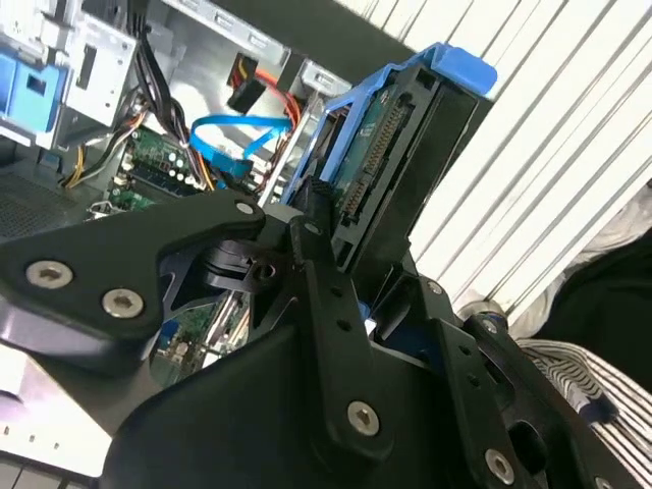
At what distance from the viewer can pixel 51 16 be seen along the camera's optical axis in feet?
0.800

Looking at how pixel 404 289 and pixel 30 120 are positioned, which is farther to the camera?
pixel 30 120

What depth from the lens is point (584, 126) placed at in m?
0.437

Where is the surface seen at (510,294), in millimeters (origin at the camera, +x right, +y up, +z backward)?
(249, -70, -536)

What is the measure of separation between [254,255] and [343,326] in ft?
0.126

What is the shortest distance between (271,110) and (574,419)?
39.7 centimetres

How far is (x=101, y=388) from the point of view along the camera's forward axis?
6.3cm

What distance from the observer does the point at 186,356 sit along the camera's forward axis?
52.2 cm

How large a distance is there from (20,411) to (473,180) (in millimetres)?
467

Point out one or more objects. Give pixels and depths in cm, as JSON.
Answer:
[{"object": "disk", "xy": [392, 164], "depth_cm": 12.1}]

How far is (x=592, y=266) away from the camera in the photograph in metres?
0.731

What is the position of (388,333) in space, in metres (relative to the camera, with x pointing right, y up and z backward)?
(0.020, -0.028, -0.125)

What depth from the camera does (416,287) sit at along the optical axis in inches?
4.86

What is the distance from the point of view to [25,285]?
6.1 cm

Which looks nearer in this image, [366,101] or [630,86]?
[366,101]

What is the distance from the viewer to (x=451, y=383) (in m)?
0.080

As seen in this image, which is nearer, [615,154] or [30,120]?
[30,120]

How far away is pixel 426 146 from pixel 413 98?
0.047ft
